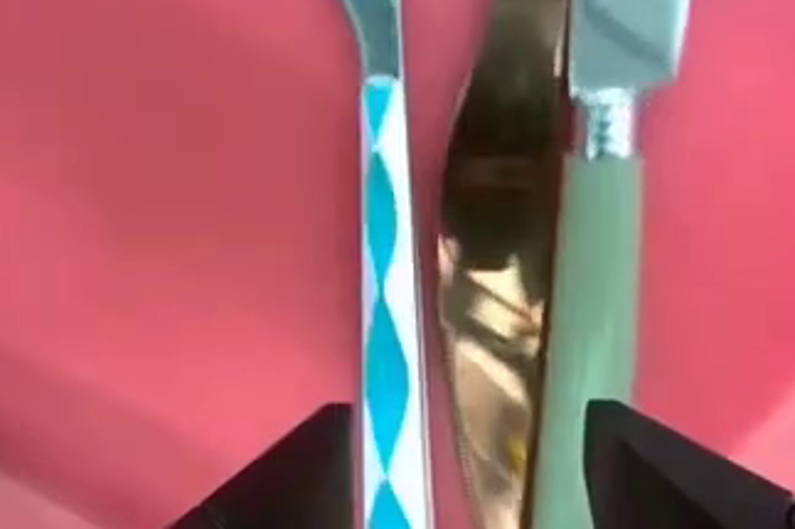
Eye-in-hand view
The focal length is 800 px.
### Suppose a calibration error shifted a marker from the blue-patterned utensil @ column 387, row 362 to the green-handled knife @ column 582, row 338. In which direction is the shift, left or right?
right

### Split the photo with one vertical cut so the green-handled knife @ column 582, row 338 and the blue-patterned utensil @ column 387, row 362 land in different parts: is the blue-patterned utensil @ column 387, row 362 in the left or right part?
left

